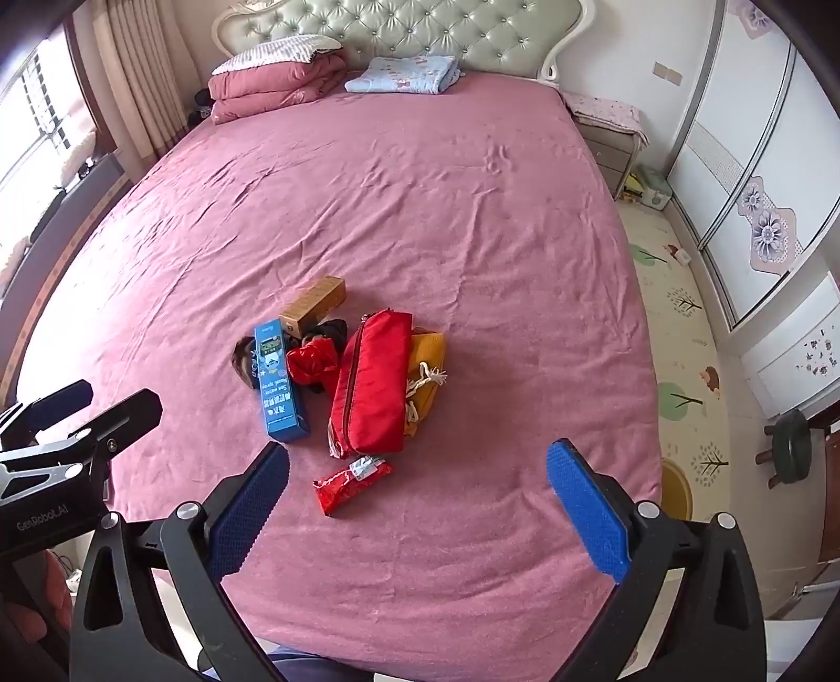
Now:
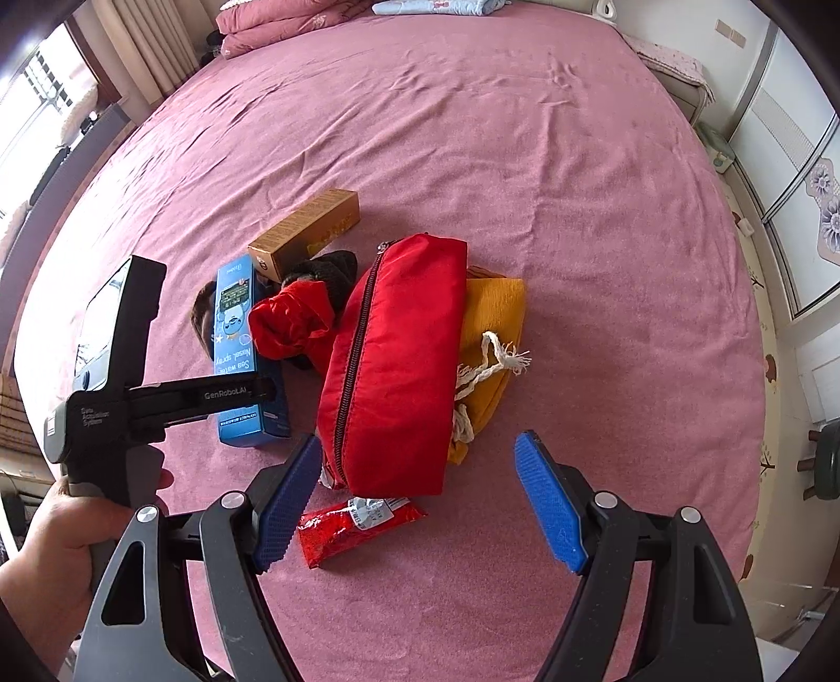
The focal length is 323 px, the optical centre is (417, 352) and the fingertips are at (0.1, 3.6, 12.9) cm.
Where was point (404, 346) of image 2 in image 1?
[378, 372]
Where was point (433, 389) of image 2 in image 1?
[394, 393]
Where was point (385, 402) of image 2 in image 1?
[369, 401]
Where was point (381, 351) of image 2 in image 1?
[366, 375]
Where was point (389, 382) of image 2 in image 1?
[370, 391]
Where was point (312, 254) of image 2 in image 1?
[319, 320]
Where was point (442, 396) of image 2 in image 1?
[399, 397]
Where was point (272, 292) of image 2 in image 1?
[297, 344]
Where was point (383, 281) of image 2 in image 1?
[365, 339]
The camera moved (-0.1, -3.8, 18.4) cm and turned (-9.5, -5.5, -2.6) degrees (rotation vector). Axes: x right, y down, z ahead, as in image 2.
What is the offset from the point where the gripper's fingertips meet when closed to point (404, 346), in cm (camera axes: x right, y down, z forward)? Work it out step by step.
Match in image 1: (378, 372)
Lens distortion: small
Corrected for the turn = (378, 372) rotated by (9.5, 5.5, 2.6) degrees = (410, 317)
Parallax in y = 317 - 346 = -29 px
Pixels from centre = 317 - 352 = -35 px
Depth = (focal length · move down - pixels from centre · move ahead) / parallax = (323 · (-3.8) - (-35) · 18.4) / (-29) = (-1227.4 - (-644)) / (-29) = -583.4 / (-29) = 20.1 cm
Right of the camera = (x - centre x) · depth / focal length = (404 - 417) · 20.1 / 323 = -0.8 cm
Down from the camera = (y - centre y) · depth / focal length = (346 - 352) · 20.1 / 323 = -0.4 cm
Offset = (right, down, depth) - fingertips = (-0.8, -0.4, 20.1) - (0.1, 3.6, 12.9) = (-0.9, -4.0, 7.2) cm
Between the fingers? no
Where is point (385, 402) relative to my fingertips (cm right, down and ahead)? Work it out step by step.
Match in image 1: (369, 401)
Lens distortion: small
Corrected for the turn = (369, 401) rotated by (9.5, 5.5, 2.6) degrees = (400, 345)
Parallax in y = 345 - 402 = -57 px
Pixels from centre = 345 - 352 = -7 px
Depth = (focal length · move down - pixels from centre · move ahead) / parallax = (323 · (-3.8) - (-7) · 18.4) / (-57) = (-1227.4 - (-128.8)) / (-57) = -1098.6 / (-57) = 19.3 cm
Right of the camera = (x - centre x) · depth / focal length = (385 - 417) · 19.3 / 323 = -1.9 cm
Down from the camera = (y - centre y) · depth / focal length = (402 - 352) · 19.3 / 323 = 3.0 cm
Offset = (right, down, depth) - fingertips = (-1.9, 3.0, 19.3) - (0.1, 3.6, 12.9) = (-2.0, -0.6, 6.4) cm
Between the fingers? no
